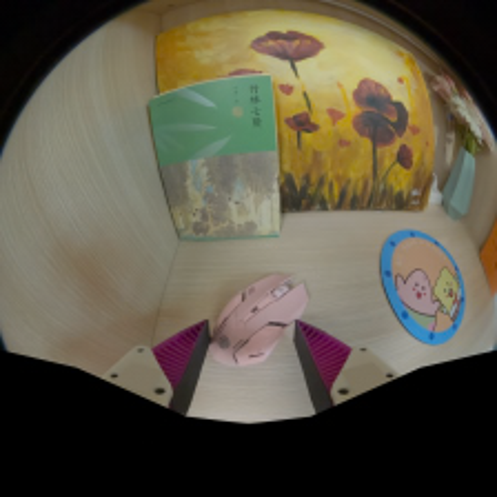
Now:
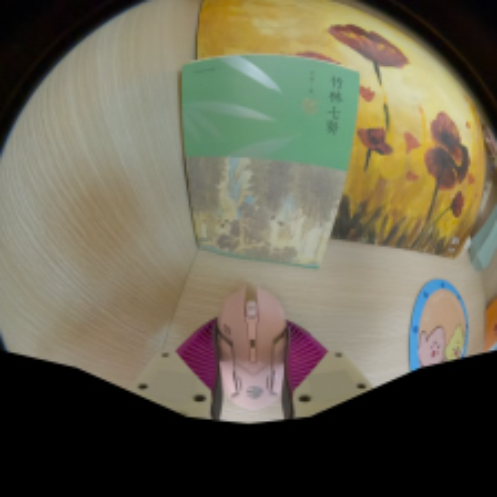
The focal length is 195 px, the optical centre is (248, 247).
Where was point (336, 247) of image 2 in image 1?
[294, 219]
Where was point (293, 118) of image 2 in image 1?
[228, 123]
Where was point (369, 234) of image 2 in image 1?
[319, 201]
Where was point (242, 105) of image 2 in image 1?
[193, 122]
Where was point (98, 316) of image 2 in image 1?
[102, 272]
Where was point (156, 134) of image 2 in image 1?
[137, 151]
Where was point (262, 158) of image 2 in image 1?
[213, 156]
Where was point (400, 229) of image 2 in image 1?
[349, 191]
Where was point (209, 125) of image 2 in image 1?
[173, 140]
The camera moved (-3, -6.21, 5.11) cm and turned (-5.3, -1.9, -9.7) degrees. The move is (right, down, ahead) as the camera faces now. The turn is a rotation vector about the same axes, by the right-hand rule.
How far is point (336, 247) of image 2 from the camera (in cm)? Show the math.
In image 1: (294, 219)
Lens distortion: too large to triangulate
Depth by eye ≈ 25.7 cm
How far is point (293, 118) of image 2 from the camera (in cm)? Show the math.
In image 1: (228, 123)
Lens distortion: too large to triangulate
Depth by eye ≈ 13.8 cm
